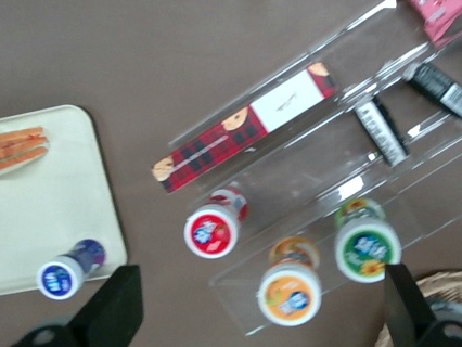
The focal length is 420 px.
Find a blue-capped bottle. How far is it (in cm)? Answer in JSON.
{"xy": [61, 277], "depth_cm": 55.1}
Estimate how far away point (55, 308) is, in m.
0.653
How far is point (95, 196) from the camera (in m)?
0.621
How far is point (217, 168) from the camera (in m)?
0.602
